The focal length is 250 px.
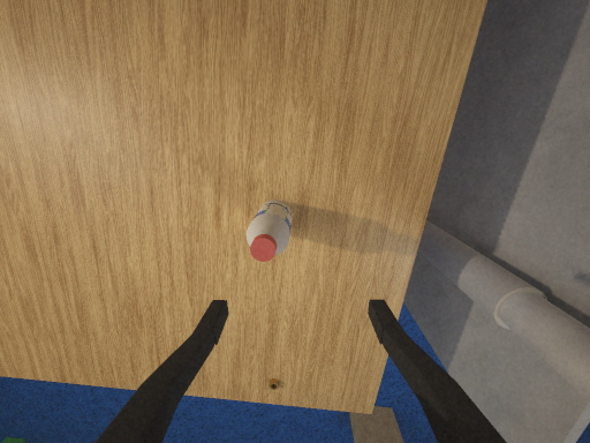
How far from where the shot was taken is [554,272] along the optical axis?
44.2 cm

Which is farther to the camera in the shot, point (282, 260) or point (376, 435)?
point (376, 435)

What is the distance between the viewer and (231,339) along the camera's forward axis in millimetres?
498

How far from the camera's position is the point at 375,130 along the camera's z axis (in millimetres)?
370

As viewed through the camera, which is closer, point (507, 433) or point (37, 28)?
point (37, 28)

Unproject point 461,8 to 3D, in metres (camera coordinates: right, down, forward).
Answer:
(0.218, -0.279, 0.321)

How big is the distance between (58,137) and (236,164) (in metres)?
0.283

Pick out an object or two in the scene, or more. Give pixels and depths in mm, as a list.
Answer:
- bottle (270, 230): 301 mm
- nut (273, 384): 530 mm

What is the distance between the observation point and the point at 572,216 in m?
0.424

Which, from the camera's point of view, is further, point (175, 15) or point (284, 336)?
point (284, 336)

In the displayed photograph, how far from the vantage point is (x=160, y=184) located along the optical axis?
1.325 ft

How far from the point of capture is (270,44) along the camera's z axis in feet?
1.114

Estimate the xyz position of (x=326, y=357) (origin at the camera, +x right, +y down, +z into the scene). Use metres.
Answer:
(0.065, 0.279, 0.505)

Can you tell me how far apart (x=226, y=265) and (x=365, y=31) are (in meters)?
0.419

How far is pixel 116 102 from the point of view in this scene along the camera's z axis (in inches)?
14.47

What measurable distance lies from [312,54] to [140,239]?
0.410m

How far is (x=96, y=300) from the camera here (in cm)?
47.8

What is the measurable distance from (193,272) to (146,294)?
108 mm
